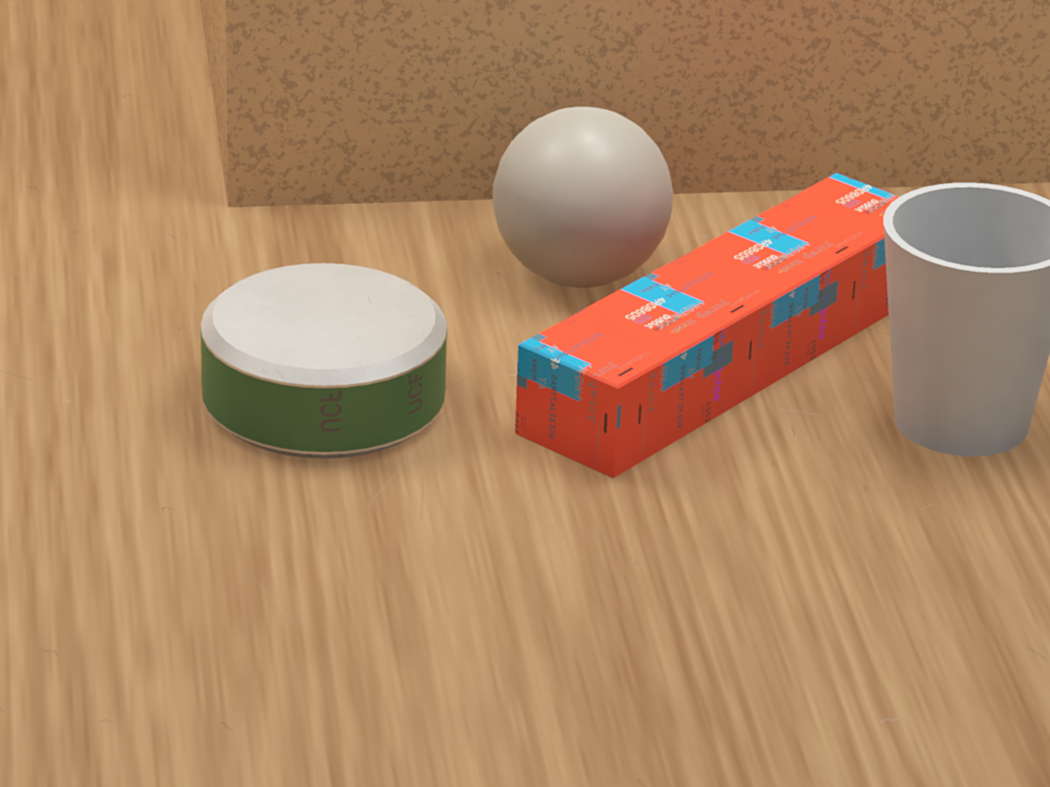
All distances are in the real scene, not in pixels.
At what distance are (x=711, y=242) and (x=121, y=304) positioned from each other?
0.22 metres

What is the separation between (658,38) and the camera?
1.39 meters

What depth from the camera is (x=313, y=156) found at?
1.39 meters

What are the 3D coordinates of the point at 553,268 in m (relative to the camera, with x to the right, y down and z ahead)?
(0.010, -0.046, 1.325)

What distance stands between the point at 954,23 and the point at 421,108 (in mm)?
209

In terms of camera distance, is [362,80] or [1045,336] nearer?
[1045,336]

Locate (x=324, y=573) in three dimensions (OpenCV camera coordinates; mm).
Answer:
(-65, 58, 1173)

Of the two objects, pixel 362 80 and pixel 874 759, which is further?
pixel 362 80

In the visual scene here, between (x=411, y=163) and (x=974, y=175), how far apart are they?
0.23 m

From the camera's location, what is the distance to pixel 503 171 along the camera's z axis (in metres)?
1.33

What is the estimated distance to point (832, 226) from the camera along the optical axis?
4.332 ft

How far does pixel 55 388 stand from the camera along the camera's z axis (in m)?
1.27

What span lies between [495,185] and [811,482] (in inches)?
7.20

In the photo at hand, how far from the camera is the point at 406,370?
122.8cm

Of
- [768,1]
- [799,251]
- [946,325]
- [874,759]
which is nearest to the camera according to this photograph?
[874,759]

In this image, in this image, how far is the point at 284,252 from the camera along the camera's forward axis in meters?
1.37

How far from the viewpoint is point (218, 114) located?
56.95 inches
